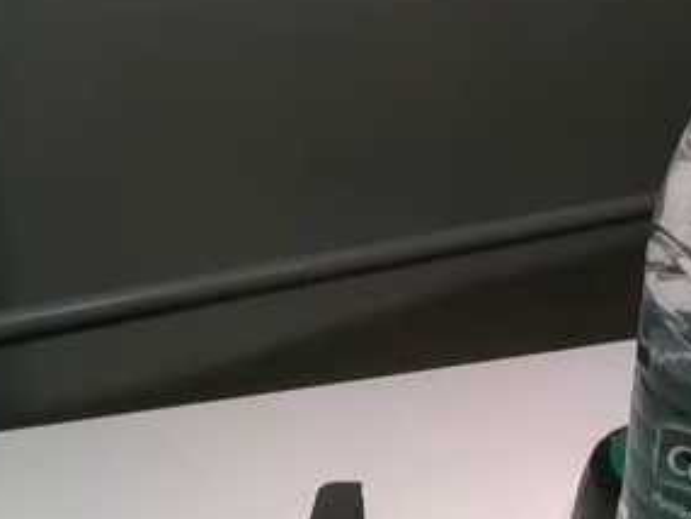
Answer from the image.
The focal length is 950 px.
**distance from camera to the surface at x=442, y=95 in cm? A rough figure will do.**
Approximately 96 cm.

**How far back from the lens is the surface at x=42, y=447 in cm? A rough figure will do.**
Approximately 44 cm.

**Camera-to-surface at x=600, y=459 range in cm? A rough figure will do.**
Approximately 36 cm.

**What distance is the surface at x=15, y=183 from the camera at in cm? A rough figure will do.**
Approximately 84 cm.

**distance from camera to the surface at x=81, y=447 in cm? A rough figure will do.**
Approximately 44 cm.

**camera to the surface at x=590, y=272 longer than camera to the surface at x=418, y=132? Reply YES or NO.**
YES.

